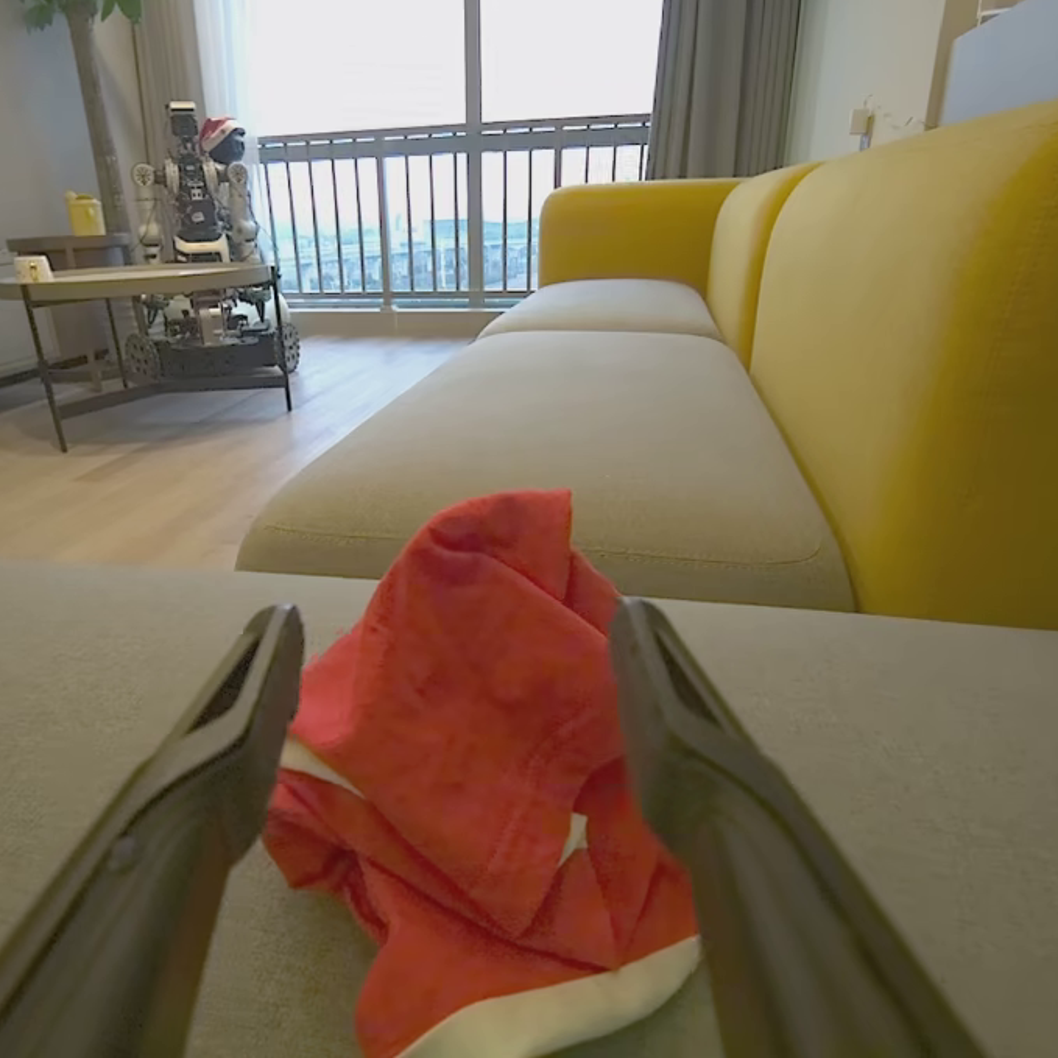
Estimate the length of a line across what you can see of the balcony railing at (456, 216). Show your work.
True span: about 75.4 cm
Opposite edges: (451, 126), (462, 306)
Apparent span = sqrt((462 - 451)^2 + (306 - 126)^2) = 180 px
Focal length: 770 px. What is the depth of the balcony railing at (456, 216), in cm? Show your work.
Depth = focal length * true span / apparent span = 770 * 75.4 / 180 = 322.5 cm
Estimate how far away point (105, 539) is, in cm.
147.8
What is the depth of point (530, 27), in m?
3.072
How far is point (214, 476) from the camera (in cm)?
180.0
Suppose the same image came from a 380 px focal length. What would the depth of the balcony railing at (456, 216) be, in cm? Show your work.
Depth = focal length * true span / apparent span = 380 * 75.4 / 180 = 159.2 cm
